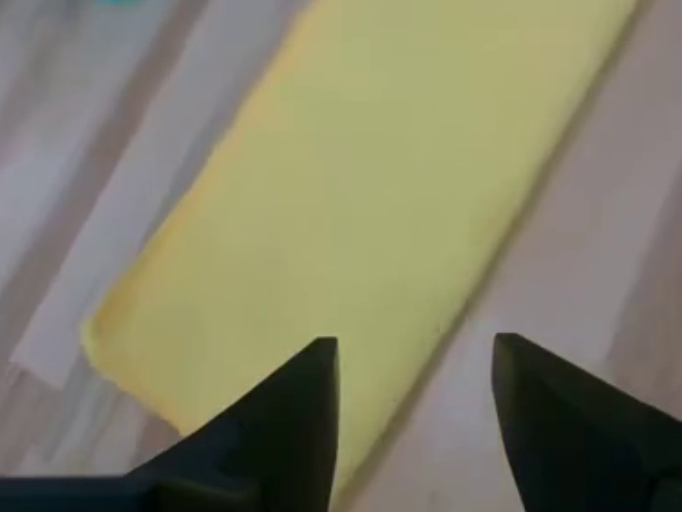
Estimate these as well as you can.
When you look at this photo, can you tell me which of the two, the surface at <677, 409> or the surface at <62, 49>, is positioned farther away from the camera that took it? Reply in plain English. -> Of the surface at <677, 409> and the surface at <62, 49>, the more remote from the camera is the surface at <62, 49>.
Is the surface at <596, 272> nearer the camera than the surface at <189, 152> is? Yes or no? -> yes
Determine the additional camera distance of the surface at <380, 58> over the surface at <483, 310>. Reply in plain English. -> From the camera, the surface at <380, 58> is more distant than the surface at <483, 310> by 5.6 centimeters.
I'd like the distance from the camera to the surface at <9, 389>. Reply in plain English. -> The surface at <9, 389> has a depth from the camera of 31.1 centimeters.
How far off is the surface at <596, 272> from the surface at <9, 389>? Reply in plain English. -> Taking depth into account, the surface at <9, 389> and the surface at <596, 272> are 29.3 centimeters apart.
Measure how far the surface at <189, 152> and the surface at <677, 409> are from each other. Reply in plain English. -> The distance of the surface at <189, 152> from the surface at <677, 409> is about 25.2 centimeters.
